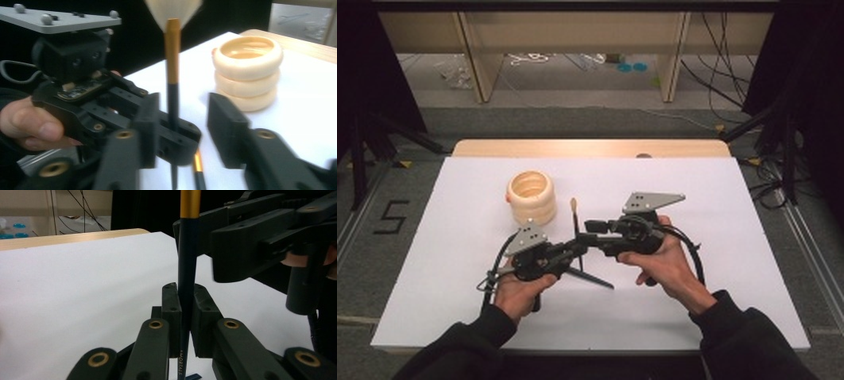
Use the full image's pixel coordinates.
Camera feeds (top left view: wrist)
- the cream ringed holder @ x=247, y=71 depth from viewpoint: 9 inches
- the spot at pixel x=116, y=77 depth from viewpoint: 7 inches
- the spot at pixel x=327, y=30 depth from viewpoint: 52 inches
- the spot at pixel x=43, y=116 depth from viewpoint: 5 inches
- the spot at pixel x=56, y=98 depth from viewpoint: 5 inches
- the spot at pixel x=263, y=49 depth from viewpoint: 11 inches
